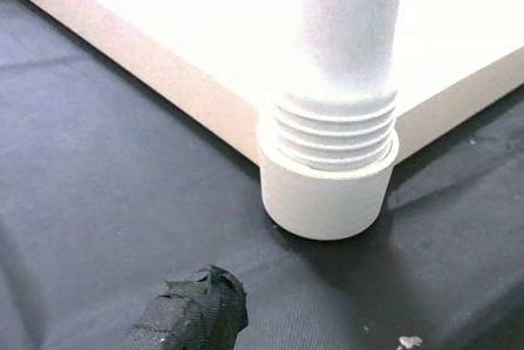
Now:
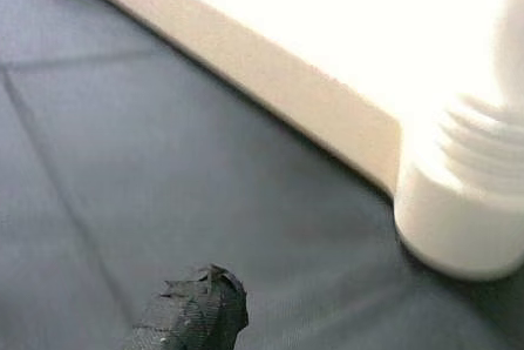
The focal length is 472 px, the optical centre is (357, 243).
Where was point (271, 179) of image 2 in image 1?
[179, 172]
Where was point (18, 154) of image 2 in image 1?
out of view
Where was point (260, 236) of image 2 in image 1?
[160, 227]
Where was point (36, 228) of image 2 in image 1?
out of view
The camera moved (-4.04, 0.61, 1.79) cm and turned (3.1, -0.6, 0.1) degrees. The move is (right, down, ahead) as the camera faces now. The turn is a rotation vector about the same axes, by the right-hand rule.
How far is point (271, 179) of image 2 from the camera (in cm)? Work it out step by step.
In image 1: (179, 172)
Lens distortion: small
With the camera's turn undone = (179, 172) rotated by (-3.1, 0.6, -0.1) degrees = (186, 198)
Shift in x = 186 - 271 = -85 px
Pixels from centre = 186 - 357 = -171 px
Depth = (focal length × move right - pixels from centre × move ahead) / shift = (472 × (-4.04) - (-171) × 1.79) / (-85) = (-1906.88 - (-306.09)) / (-85) = -1600.79 / (-85) = 18.8 cm
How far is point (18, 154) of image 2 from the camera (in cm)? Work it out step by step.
In image 1: out of view, so can't triangulate
Depth by eye ≈ 18.1 cm
